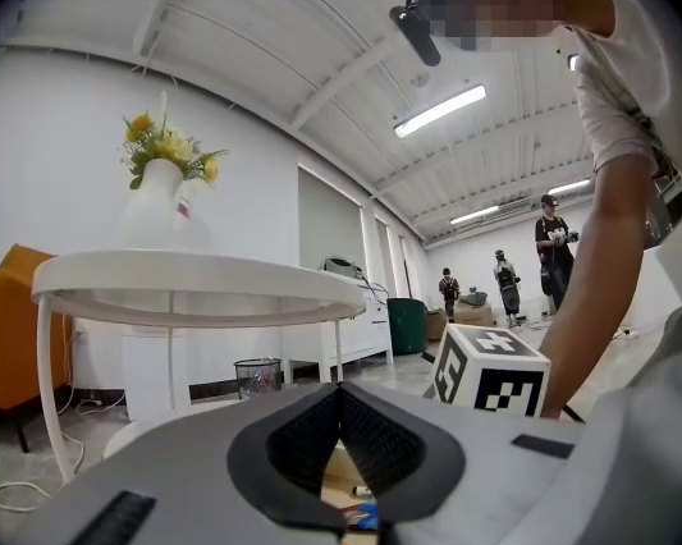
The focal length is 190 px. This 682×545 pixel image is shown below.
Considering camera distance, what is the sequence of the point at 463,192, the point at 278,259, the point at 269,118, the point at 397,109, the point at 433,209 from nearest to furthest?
the point at 278,259 → the point at 269,118 → the point at 397,109 → the point at 463,192 → the point at 433,209

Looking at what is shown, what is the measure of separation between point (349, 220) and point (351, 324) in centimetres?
202.0

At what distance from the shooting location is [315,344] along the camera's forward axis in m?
1.25

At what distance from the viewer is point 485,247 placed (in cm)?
454.4

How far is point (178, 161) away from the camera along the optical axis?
264mm

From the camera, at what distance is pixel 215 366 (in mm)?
1056

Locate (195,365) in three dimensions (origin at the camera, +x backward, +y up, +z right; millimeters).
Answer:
(-962, -575, -922)

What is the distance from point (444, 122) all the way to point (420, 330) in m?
2.97

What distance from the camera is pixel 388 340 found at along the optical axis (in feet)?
6.14

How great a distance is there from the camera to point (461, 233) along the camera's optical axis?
488.5cm

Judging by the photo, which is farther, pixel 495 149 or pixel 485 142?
pixel 495 149

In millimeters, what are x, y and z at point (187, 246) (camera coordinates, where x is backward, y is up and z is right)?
(-1126, 196, -1058)

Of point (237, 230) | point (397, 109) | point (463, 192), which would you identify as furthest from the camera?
point (463, 192)

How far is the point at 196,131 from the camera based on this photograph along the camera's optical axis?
1.31 metres

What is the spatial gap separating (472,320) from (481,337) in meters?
3.20

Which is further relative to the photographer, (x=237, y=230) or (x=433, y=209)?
(x=433, y=209)

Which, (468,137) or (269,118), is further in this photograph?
(468,137)

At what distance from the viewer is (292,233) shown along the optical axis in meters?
1.93

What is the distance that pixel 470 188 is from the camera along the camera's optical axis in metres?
3.70

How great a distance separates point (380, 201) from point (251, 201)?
3070 mm

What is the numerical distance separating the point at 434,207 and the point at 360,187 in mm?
2125

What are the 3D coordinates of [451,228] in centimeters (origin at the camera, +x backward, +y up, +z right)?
(-500.8, 127.3, 309.2)

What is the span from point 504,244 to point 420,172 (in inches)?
132.19
